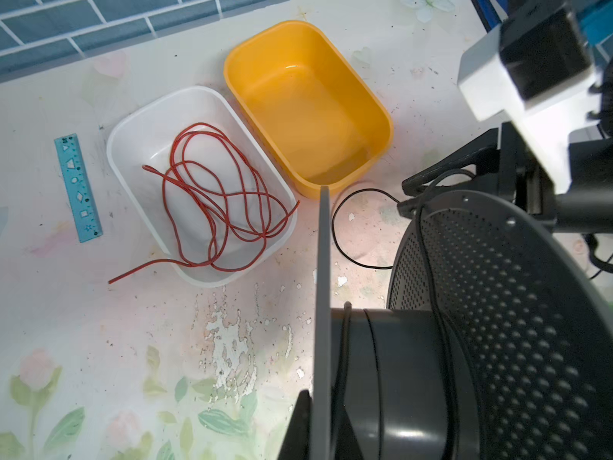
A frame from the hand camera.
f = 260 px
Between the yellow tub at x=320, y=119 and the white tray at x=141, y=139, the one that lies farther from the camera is the yellow tub.
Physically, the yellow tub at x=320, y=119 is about 25cm in length.
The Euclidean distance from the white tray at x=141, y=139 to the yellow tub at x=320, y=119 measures 27cm.
